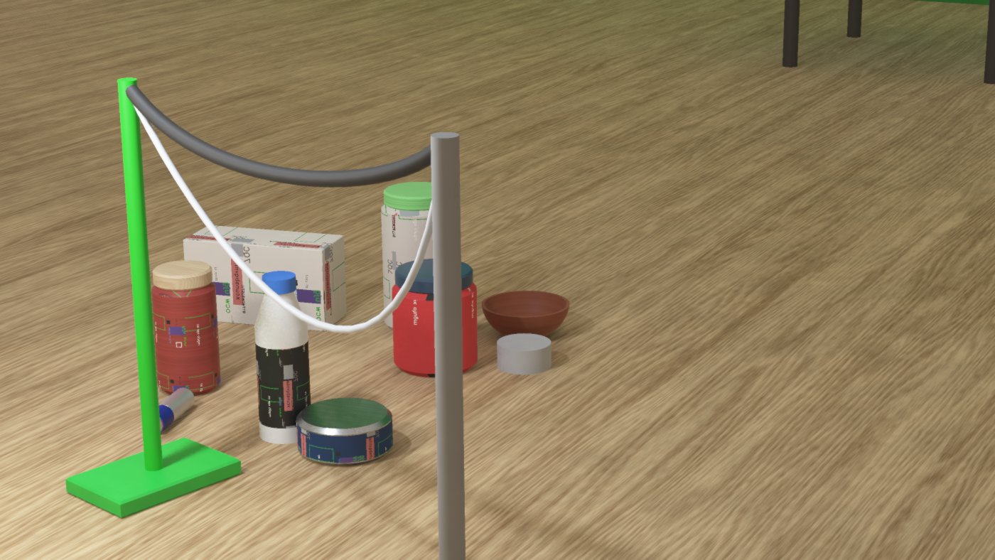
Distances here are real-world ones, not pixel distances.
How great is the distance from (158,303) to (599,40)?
2.130 m

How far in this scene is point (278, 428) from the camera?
1627mm

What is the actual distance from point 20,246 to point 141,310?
32.67 inches

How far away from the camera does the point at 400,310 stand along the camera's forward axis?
178.5cm

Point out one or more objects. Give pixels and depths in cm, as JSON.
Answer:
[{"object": "battery", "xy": [175, 406], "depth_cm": 167.6}, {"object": "box", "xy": [273, 254], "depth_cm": 192.6}]

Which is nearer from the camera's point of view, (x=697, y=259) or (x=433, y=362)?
(x=433, y=362)

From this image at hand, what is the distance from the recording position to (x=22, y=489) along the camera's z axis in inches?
60.59

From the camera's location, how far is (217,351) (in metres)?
1.756

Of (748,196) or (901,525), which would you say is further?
(748,196)

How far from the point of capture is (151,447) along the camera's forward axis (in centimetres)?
152.9

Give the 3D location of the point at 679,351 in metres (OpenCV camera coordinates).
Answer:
(0.187, 0.073, 1.864)

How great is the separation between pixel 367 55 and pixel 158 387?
1.884 metres

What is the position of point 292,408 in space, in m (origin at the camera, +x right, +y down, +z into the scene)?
(-0.184, 0.115, 1.624)

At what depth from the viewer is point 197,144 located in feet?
4.571

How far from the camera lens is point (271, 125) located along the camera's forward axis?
9.668 feet

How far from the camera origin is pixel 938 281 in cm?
209.2

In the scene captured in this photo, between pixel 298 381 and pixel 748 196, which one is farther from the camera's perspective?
pixel 748 196

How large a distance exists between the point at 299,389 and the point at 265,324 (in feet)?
0.223
